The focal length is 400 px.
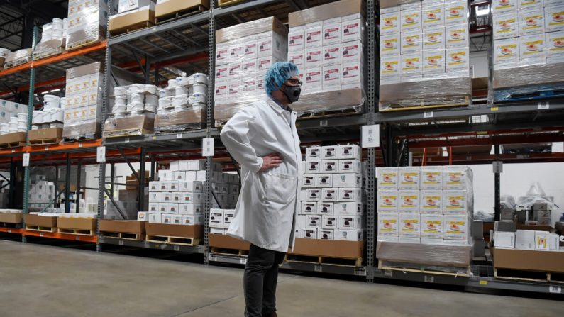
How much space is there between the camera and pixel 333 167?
515cm

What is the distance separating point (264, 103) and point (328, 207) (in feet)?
9.11

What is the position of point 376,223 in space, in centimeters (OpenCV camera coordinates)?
(130, 89, 554)

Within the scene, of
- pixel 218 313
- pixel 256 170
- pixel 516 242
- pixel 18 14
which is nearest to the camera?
pixel 256 170

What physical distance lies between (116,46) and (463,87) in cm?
648

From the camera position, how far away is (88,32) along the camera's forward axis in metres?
7.93

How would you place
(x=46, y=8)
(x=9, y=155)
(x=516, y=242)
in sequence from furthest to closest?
(x=46, y=8) > (x=9, y=155) > (x=516, y=242)

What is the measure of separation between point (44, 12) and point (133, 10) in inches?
398

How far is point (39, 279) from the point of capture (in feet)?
16.0

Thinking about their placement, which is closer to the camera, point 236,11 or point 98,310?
point 98,310

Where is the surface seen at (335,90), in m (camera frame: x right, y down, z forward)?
(0.68, -0.86, 5.09)

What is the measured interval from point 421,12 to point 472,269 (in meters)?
3.18

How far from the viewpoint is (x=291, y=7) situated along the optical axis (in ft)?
20.7

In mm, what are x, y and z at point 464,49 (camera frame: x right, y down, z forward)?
(2028, -1207, 4488)

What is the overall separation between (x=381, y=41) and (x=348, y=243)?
251cm

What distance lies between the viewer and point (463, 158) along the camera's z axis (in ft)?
32.9

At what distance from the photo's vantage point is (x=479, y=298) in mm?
4246

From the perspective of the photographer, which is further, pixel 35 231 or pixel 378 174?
pixel 35 231

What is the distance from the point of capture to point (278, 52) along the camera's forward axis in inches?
228

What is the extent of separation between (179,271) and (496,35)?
490 cm

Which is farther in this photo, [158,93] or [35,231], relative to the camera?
[35,231]

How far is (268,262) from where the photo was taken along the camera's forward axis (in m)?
2.44

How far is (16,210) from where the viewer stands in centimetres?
940
